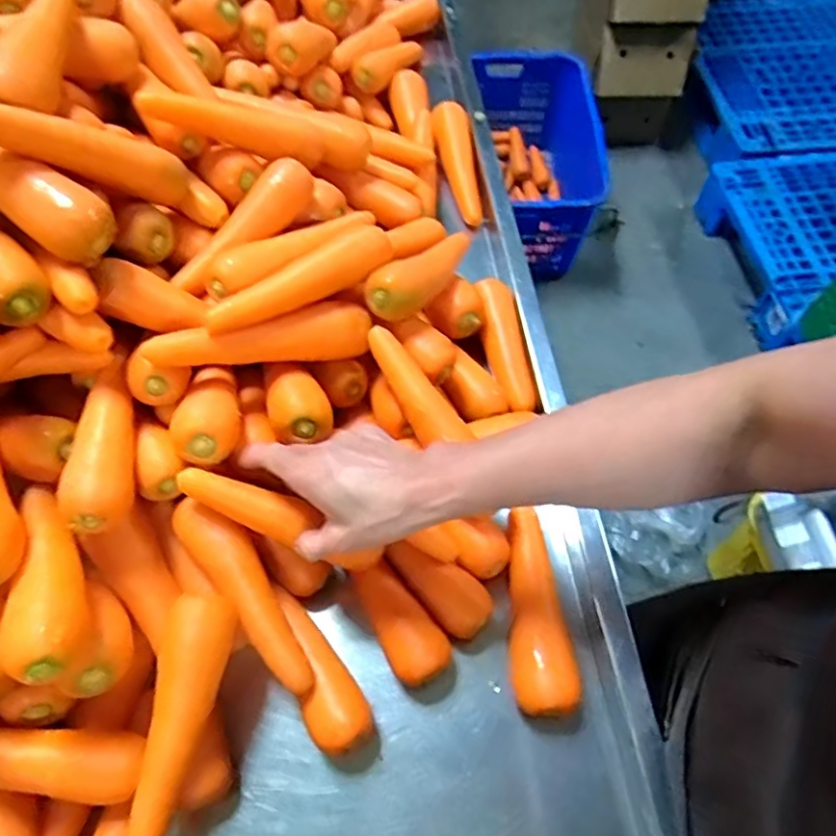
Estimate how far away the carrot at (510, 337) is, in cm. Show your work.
Edge pixels: (487, 278), (520, 411)
Real span ≈ 13.5 cm
Apparent span = √((520 − 487)² + (411 − 278)²) = 137 px
Focal length ≈ 620 px
Distance from the camera = focal length × real span / apparent span = 620 × 13.5 / 137 = 61.1 cm
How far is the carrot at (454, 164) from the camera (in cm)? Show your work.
Edge pixels: (447, 100), (466, 225)
Real span ≈ 15.4 cm
Apparent span = √((466 − 447)² + (225 − 100)²) = 126 px
Distance from the camera = focal length × real span / apparent span = 620 × 15.4 / 126 = 75.8 cm
